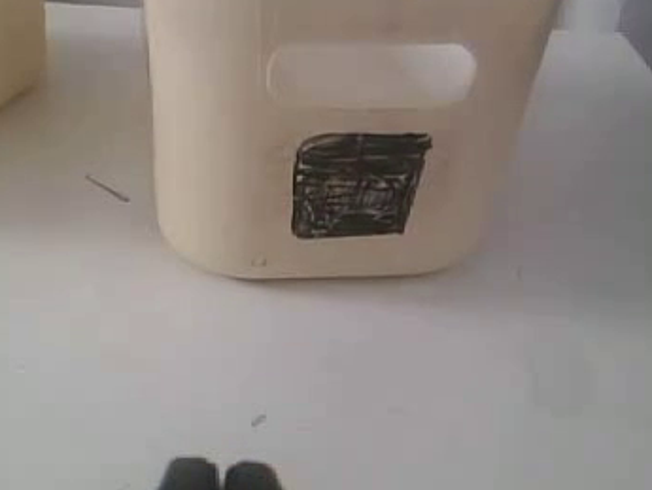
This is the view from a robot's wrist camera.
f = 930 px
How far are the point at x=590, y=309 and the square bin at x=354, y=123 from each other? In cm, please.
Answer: roughly 16 cm
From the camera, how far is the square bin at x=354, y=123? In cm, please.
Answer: roughly 38 cm
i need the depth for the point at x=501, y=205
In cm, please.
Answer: roughly 54 cm
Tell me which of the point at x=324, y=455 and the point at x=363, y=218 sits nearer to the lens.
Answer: the point at x=324, y=455
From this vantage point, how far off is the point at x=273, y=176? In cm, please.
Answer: roughly 40 cm
